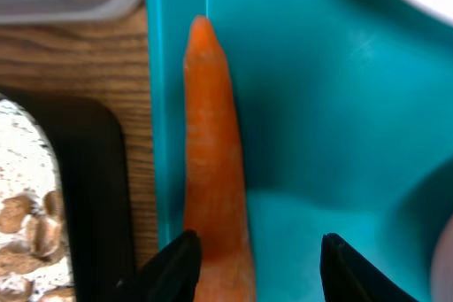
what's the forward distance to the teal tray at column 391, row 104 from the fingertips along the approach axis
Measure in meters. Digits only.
0.027

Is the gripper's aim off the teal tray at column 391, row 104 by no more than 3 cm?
no

